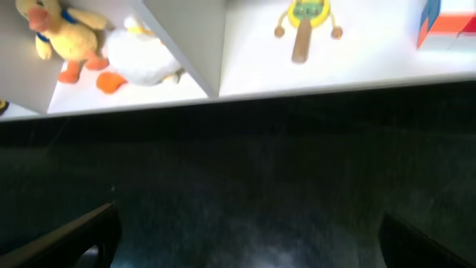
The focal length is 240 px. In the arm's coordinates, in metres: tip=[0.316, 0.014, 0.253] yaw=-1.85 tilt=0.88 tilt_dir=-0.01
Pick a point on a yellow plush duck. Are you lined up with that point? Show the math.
Yellow plush duck: at (63, 33)
Spot straight below the gripper: (293, 220)
Offset right in the image ≈ -0.315 m
Offset up in the image ≈ 0.255 m
Image right, in the arm's axes = (cos(yaw), sin(yaw)) = (cos(-1.85), sin(-1.85)) = (-0.276, -0.961)
Image up, in the arm's axes = (-sin(yaw), cos(yaw)) = (0.961, -0.276)
Move = offset right × image right + offset up × image up = -0.315 × (-0.276, -0.961) + 0.255 × (0.961, -0.276) = (0.332, 0.232) m
New position = tip + move = (0.316, 0.014) + (0.332, 0.232) = (0.648, 0.246) m
Distance to move = √(0.332² + 0.232²) = 0.405 m
Lined up (within 0.02 m)? 0.405 ≥ 0.02, so no
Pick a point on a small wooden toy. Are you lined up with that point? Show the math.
Small wooden toy: at (308, 13)
Spot straight below the gripper: (293, 220)
Offset right in the image ≈ 0.039 m
Offset up in the image ≈ 0.244 m
Image right, in the arm's axes = (cos(yaw), sin(yaw)) = (cos(-1.85), sin(-1.85)) = (-0.276, -0.961)
Image up, in the arm's axes = (-sin(yaw), cos(yaw)) = (0.961, -0.276)
Move = offset right × image right + offset up × image up = 0.039 × (-0.276, -0.961) + 0.244 × (0.961, -0.276) = (0.224, -0.105) m
New position = tip + move = (0.316, 0.014) + (0.224, -0.105) = (0.540, -0.091) m
Distance to move = √(0.224² + (-0.105)²) = 0.247 m
Lined up (within 0.02 m)? 0.247 ≥ 0.02, so no
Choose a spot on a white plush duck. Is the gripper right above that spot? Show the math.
White plush duck: at (144, 63)
Spot straight below the gripper: (293, 220)
Offset right in the image ≈ -0.159 m
Offset up in the image ≈ 0.176 m
Image right, in the arm's axes = (cos(yaw), sin(yaw)) = (cos(-1.85), sin(-1.85)) = (-0.276, -0.961)
Image up, in the arm's axes = (-sin(yaw), cos(yaw)) = (0.961, -0.276)
Move = offset right × image right + offset up × image up = -0.159 × (-0.276, -0.961) + 0.176 × (0.961, -0.276) = (0.213, 0.104) m
New position = tip + move = (0.316, 0.014) + (0.213, 0.104) = (0.529, 0.118) m
Distance to move = √(0.213² + 0.104²) = 0.237 m
Lined up (within 0.02 m)? 0.237 ≥ 0.02, so no
